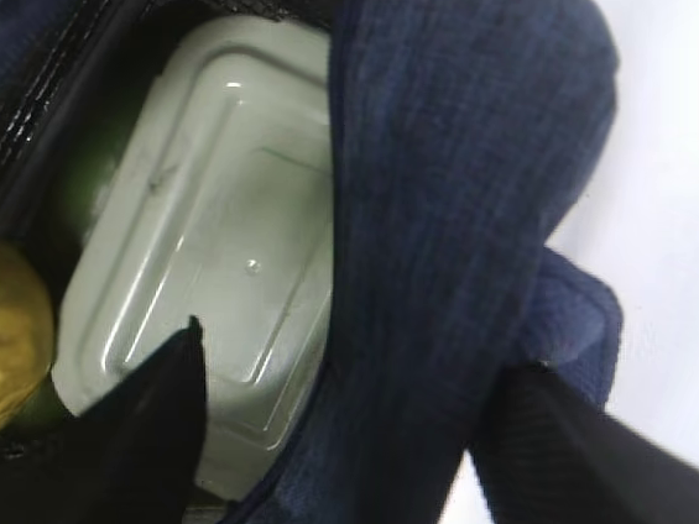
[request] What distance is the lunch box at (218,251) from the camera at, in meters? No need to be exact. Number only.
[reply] 0.18
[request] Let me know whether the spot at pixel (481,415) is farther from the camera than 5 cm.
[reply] Yes.
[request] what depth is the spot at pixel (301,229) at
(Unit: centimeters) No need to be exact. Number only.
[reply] 18
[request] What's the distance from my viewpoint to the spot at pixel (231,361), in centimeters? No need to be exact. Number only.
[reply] 18
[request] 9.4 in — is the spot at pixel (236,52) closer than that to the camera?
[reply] Yes.
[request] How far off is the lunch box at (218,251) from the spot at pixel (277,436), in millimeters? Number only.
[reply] 58
